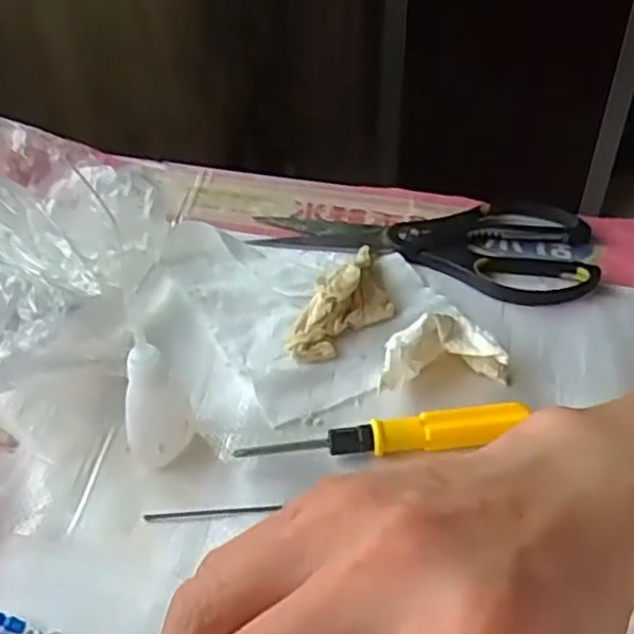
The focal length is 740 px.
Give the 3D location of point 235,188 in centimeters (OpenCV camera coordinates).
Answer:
(-6.1, -9.6, 55.0)

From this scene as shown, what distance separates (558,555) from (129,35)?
128.2 cm

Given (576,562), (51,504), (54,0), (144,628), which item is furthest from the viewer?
(54,0)

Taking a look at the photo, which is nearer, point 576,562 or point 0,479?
point 576,562

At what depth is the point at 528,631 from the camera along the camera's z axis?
0.499 feet

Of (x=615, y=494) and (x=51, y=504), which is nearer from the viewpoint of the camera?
(x=615, y=494)

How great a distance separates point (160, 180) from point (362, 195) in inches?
6.10

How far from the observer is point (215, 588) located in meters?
0.175

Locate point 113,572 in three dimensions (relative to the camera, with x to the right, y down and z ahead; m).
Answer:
(-0.086, 0.108, 0.315)

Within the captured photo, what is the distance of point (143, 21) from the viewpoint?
4.183 feet

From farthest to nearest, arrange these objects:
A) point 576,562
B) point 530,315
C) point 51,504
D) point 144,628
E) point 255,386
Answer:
point 530,315
point 255,386
point 51,504
point 144,628
point 576,562

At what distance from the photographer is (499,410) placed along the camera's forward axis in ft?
1.182

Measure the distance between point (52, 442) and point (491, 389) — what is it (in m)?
0.228

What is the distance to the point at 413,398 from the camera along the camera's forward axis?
0.390 m

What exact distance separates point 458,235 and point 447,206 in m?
0.041

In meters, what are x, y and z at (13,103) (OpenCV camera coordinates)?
(-0.500, -0.352, 1.226)

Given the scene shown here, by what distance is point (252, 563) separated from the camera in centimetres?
17.9

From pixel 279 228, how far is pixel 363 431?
0.192 metres

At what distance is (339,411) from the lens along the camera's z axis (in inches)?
15.11

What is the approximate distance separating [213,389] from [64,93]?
98.4cm

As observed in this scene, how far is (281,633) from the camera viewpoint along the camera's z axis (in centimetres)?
16.3

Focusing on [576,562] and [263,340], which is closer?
[576,562]

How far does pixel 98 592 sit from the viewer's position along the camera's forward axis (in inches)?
12.09
